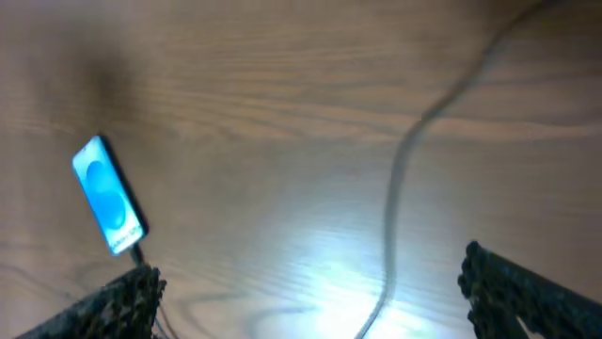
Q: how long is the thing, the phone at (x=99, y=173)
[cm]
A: ~15.5 cm.
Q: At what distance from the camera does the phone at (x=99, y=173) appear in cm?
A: ~42.0 cm.
